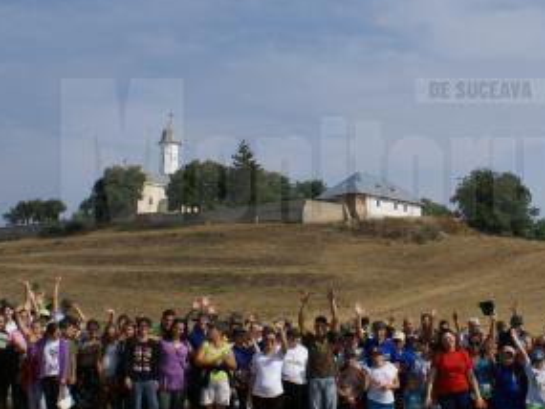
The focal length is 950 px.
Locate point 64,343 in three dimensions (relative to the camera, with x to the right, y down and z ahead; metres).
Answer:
(-2.96, 1.97, 13.87)

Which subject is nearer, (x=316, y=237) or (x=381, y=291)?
(x=381, y=291)

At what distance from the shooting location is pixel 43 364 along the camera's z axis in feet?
45.3

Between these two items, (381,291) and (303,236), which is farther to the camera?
(303,236)

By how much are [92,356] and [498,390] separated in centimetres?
581

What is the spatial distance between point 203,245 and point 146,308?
22979mm

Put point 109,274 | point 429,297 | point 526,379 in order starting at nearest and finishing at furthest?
point 526,379, point 429,297, point 109,274

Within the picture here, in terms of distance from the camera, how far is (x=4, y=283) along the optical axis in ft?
170

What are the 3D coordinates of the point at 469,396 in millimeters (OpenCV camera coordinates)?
(2674, 2604, 12901)

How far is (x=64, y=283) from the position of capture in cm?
5179

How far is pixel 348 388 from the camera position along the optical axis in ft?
44.7

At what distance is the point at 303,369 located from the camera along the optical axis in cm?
1374

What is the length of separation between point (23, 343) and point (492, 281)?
39.3m

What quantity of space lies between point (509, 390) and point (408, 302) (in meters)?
31.2

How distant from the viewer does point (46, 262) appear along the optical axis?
63710 mm

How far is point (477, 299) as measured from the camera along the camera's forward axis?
145 ft

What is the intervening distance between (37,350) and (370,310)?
29999 millimetres

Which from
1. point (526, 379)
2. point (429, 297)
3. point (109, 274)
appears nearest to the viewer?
point (526, 379)

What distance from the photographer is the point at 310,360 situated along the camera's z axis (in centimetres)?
1349

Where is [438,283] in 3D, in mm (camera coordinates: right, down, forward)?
(8861, 4229, 50389)

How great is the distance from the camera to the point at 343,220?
76742mm

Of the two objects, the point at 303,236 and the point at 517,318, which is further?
the point at 303,236

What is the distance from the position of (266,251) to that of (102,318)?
81.1ft
